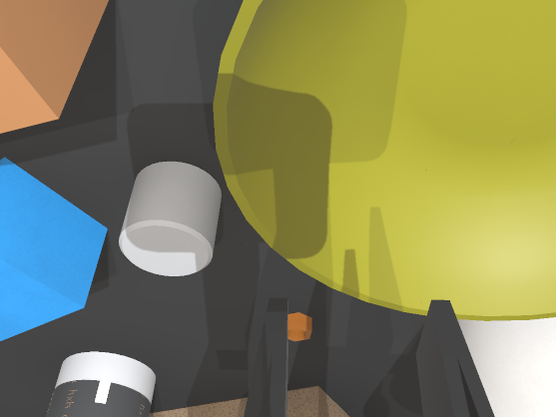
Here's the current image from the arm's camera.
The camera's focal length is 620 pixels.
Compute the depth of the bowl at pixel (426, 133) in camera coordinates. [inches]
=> ~7.2 in
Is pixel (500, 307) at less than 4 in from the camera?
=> Nope
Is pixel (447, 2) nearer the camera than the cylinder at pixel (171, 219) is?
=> Yep
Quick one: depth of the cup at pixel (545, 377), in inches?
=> ~7.6 in
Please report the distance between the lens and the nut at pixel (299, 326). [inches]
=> ~10.7 in
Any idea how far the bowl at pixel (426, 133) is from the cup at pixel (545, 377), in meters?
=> ~0.085 m
